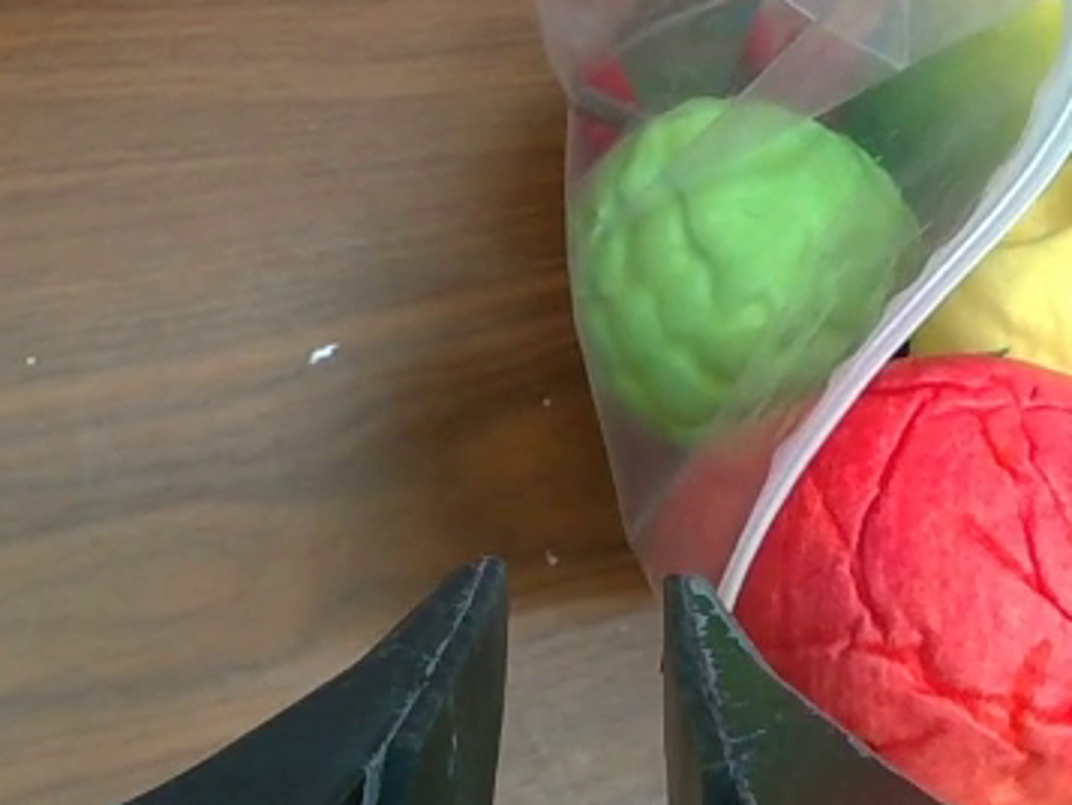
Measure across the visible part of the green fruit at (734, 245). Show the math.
Real size ≈ 7.3 cm
Endpoints: (601, 391), (838, 132)
Size in the image = √((838 − 601)² + (391 − 132)²) = 351 px
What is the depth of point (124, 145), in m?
0.316
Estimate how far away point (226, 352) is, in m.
0.317
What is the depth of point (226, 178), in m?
0.326
